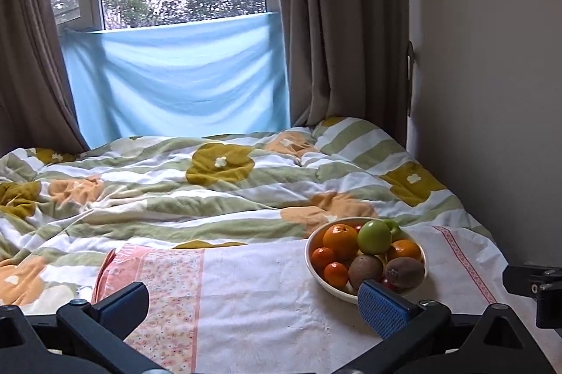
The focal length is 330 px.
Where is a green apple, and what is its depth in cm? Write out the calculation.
Position in the image: (375, 235)
Edge pixels: (374, 219), (374, 255)
Apparent size = 255 - 219 = 36 px
True size ≈ 5.4 cm
Distance from the camera = focal length × true size / apparent size = 330 × 5.4 / 36 = 49.5 cm
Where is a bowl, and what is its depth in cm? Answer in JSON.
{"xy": [314, 241], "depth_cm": 52.6}
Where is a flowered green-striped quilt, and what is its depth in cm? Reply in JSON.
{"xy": [55, 213], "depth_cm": 102.6}
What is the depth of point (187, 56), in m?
1.498
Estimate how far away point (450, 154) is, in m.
1.184
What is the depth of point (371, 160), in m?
1.192
